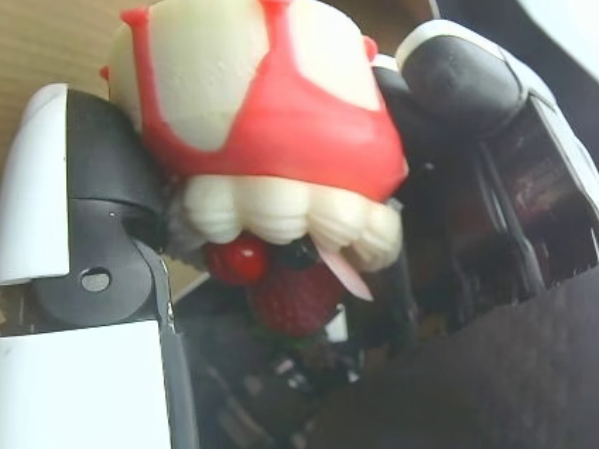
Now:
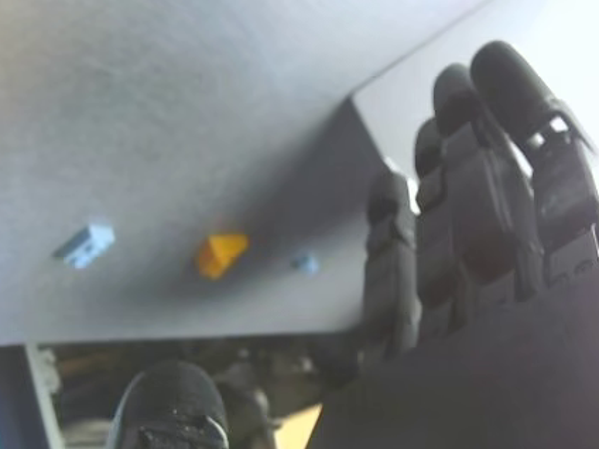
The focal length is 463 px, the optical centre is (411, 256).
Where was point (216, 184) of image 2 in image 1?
out of view
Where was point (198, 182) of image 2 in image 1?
out of view
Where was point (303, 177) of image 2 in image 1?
out of view
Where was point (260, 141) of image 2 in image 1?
out of view
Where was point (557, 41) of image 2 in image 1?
out of view
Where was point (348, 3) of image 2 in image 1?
out of view
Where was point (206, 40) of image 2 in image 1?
out of view
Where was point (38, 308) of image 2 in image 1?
out of view
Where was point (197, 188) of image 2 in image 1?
out of view
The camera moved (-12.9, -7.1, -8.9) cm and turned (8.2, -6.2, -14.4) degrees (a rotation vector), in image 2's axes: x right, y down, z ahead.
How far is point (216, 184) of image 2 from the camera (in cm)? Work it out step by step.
Same point in image 1: out of view, so can't triangulate
Estimated depth ≈ 30.4 cm
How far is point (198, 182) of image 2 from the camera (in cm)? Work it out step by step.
Same point in image 1: out of view, so can't triangulate
Estimated depth ≈ 29.4 cm
